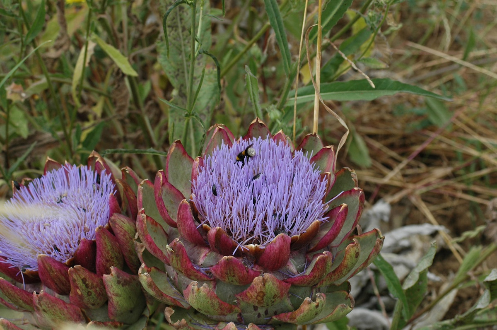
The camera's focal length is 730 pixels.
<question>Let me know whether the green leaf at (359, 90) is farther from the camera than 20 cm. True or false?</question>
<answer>true</answer>
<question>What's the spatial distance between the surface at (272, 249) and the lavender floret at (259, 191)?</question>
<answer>3.9 cm</answer>
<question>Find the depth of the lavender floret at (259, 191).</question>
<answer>40.4 cm</answer>
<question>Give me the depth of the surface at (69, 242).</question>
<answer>41.1 cm</answer>
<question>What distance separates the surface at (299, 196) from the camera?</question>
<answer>39.8 cm</answer>
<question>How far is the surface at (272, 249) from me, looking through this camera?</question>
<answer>37.9 cm</answer>
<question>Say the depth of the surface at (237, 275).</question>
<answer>37.8 cm</answer>
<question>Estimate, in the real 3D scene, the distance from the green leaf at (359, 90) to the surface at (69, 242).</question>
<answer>20.1 cm</answer>
